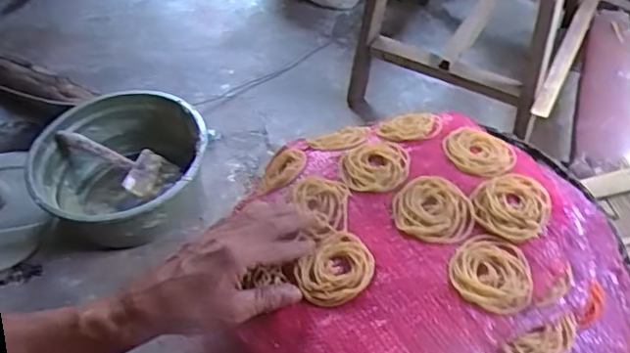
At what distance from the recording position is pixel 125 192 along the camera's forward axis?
1563 millimetres

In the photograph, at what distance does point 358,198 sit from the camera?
0.574 metres

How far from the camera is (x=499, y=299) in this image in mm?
492

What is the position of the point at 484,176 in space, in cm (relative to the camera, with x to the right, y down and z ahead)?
(16.5, 0.0, 57.0)

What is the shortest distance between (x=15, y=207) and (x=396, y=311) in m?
1.290

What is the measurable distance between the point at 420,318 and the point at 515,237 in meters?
0.119

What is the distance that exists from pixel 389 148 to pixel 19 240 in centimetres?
121.1

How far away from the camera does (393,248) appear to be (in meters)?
0.535

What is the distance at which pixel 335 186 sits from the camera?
0.585 metres

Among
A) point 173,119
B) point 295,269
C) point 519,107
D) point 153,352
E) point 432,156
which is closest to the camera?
point 295,269

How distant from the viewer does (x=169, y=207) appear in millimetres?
1421

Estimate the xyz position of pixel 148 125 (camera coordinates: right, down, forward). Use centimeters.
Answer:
(-47.1, -14.4, 165.9)

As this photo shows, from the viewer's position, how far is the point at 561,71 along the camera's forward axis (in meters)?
1.419

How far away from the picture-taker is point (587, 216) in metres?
0.551

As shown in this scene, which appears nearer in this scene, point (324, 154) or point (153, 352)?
point (324, 154)

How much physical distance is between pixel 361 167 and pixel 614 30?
1.268 meters

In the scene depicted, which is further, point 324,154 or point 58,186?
point 58,186

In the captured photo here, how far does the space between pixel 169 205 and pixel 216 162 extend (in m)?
0.238

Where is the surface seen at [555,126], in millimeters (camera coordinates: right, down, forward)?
(650, -135, 1587)

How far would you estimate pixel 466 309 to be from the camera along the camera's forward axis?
48.9 centimetres

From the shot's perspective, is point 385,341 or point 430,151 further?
point 430,151

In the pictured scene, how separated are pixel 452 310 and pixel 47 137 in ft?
4.333

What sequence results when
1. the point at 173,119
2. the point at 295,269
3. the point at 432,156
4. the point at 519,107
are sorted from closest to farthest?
the point at 295,269 → the point at 432,156 → the point at 519,107 → the point at 173,119
